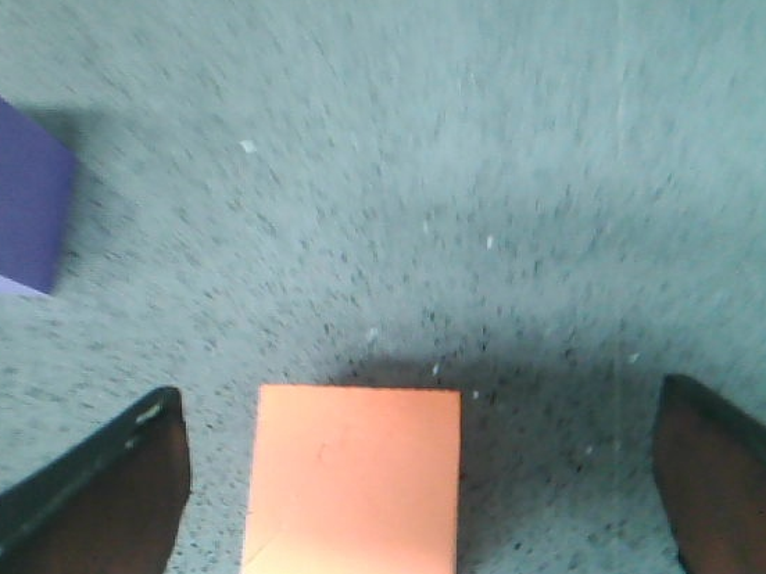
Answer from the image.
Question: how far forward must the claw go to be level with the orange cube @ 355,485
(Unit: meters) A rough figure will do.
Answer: 0.06 meters in the pointing direction.

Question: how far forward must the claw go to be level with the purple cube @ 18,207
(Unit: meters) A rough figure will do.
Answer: 0.14 meters in the pointing direction.

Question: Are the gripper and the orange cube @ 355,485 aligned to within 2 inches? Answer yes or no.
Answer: no

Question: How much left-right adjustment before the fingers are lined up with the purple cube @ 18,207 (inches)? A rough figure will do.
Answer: 6 inches left, more or less.

